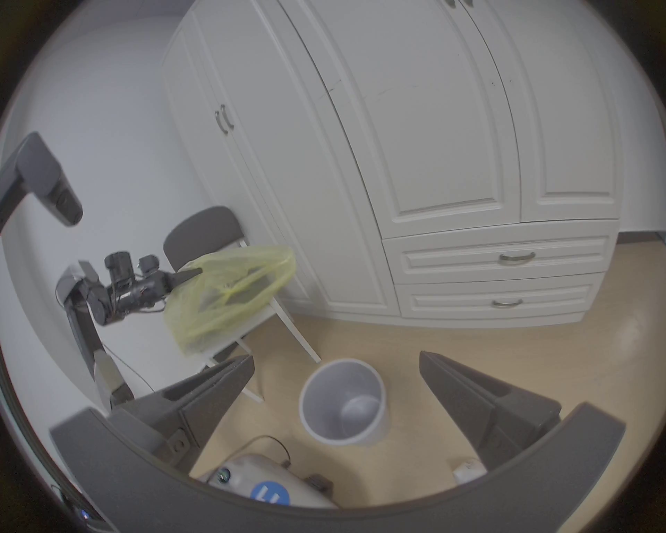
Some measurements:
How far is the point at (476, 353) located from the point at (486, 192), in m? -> 0.546
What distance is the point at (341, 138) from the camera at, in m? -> 0.409
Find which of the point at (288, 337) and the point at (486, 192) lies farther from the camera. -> point at (288, 337)
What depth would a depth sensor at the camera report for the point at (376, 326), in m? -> 0.825
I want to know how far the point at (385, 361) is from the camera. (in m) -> 0.653
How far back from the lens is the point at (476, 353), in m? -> 0.506
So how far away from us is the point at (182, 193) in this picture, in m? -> 0.733
